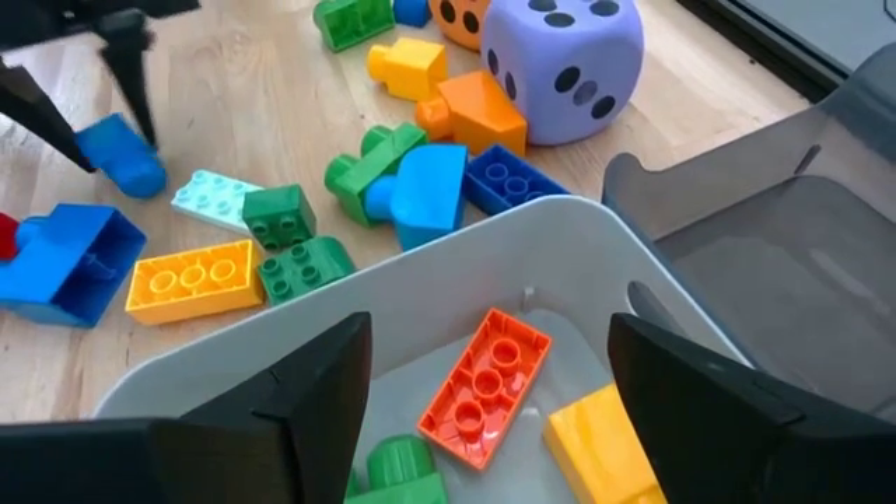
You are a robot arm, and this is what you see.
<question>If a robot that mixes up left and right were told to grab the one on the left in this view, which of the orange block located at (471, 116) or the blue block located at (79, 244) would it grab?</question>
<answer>The orange block</answer>
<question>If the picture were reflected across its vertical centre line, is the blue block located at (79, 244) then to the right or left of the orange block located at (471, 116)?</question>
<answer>Right</answer>
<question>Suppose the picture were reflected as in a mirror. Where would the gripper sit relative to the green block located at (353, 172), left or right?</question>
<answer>Left</answer>
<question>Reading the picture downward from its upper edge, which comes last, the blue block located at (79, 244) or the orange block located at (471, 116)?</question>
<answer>The blue block</answer>
